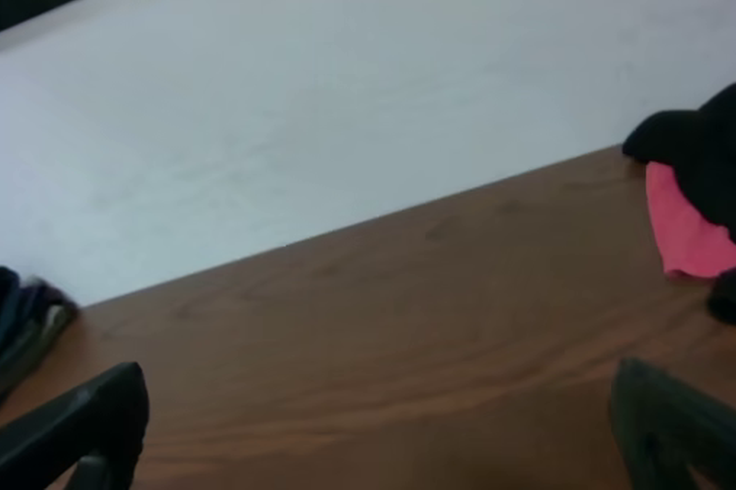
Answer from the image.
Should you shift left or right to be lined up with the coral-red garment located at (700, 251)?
Going by the photo, right.
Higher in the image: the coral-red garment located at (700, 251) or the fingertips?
In the image, the coral-red garment located at (700, 251) appears higher than the fingertips.
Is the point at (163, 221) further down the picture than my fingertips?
No.
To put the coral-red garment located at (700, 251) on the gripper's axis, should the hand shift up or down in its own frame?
Move down.
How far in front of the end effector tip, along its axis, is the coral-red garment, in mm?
254 mm.
